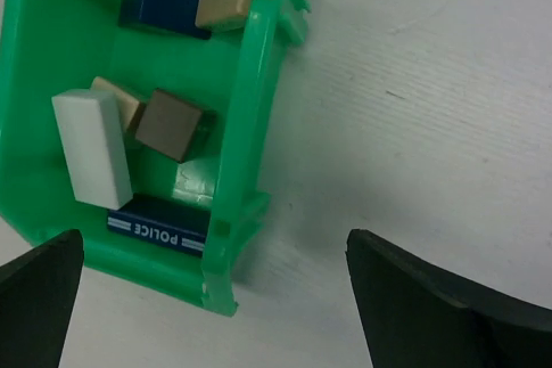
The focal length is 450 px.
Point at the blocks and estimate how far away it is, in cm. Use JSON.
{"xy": [172, 122], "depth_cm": 22.1}
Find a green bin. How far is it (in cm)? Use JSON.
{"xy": [8, 101], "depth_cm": 20.4}
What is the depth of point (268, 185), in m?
0.236
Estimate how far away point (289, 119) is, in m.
0.230
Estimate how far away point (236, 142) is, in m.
0.164
